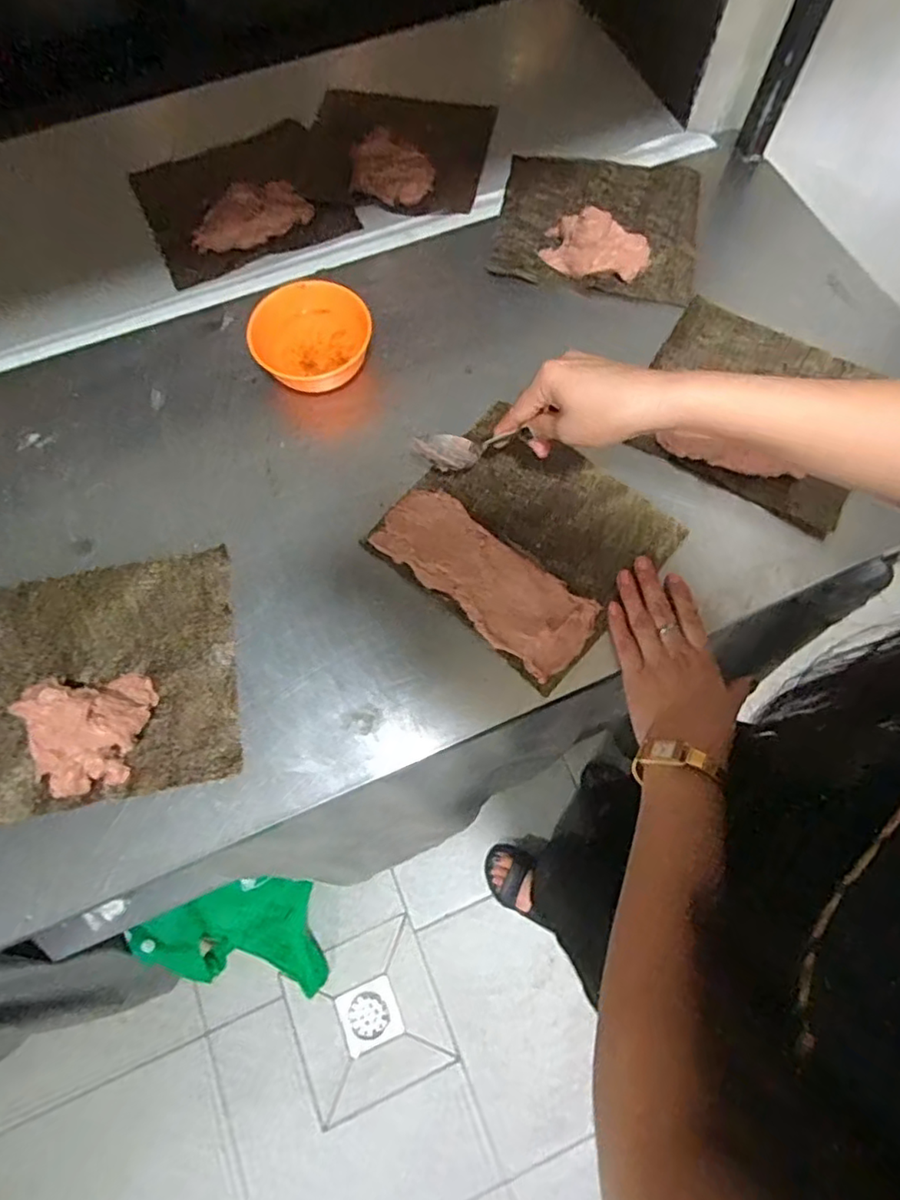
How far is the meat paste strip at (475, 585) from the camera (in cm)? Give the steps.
Edges: (396, 503), (582, 657)
Actual size ≈ 19.3 cm
Size in pixels = √((582 - 396)² + (657 - 503)²) = 241 px
Focal length ≈ 620 px
Depth = focal length · actual size / size in pixels = 620 · 19.3 / 241 = 49.7 cm
